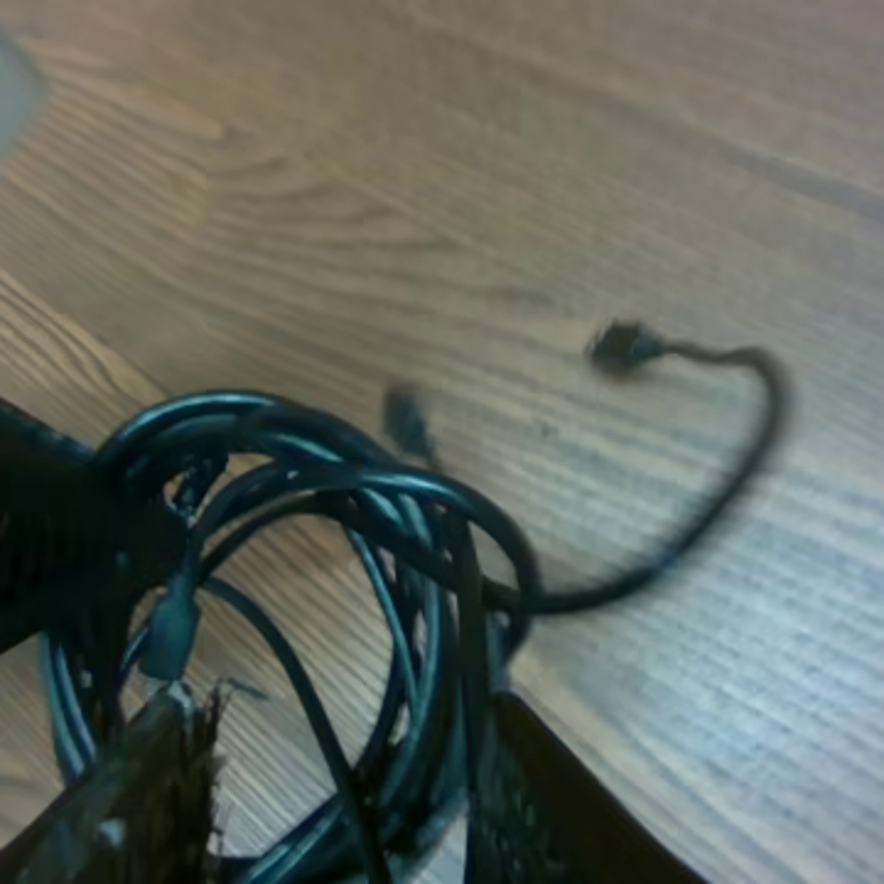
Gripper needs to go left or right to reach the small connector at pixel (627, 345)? Right
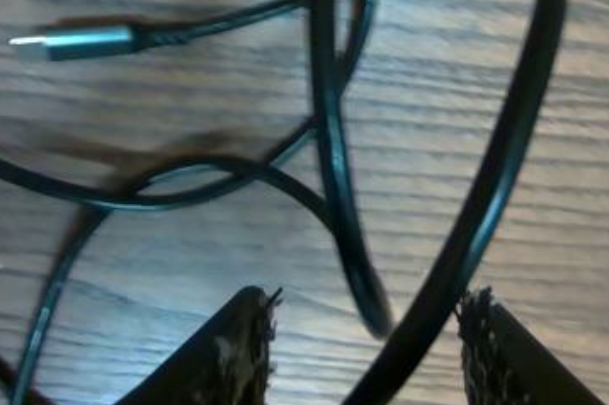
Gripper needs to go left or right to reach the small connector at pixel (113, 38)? Left
